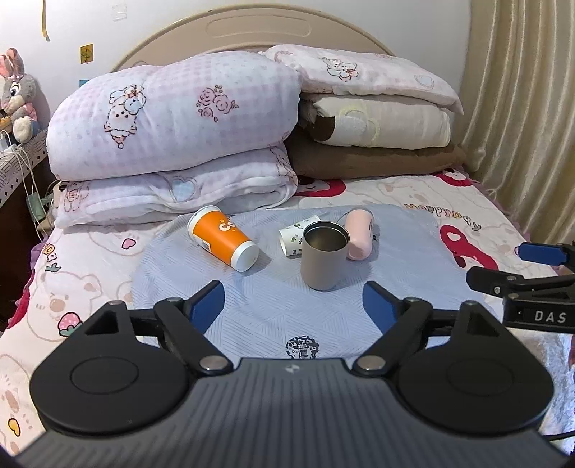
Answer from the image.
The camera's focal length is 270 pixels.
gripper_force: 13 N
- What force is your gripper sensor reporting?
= The gripper force sensor reads 13 N.
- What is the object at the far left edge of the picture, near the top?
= It is a plush toy with pink ears.
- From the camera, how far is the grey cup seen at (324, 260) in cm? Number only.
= 41.5
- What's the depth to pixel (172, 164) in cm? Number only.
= 55.3
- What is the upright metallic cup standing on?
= A greyish-blue cloth
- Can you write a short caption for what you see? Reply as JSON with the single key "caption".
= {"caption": "Several cups on a cloth-covered bed in front of stacked bedding"}
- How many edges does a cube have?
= A cube has 12 edges.
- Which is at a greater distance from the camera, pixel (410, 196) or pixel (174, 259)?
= pixel (410, 196)
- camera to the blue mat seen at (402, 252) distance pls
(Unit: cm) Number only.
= 54.7
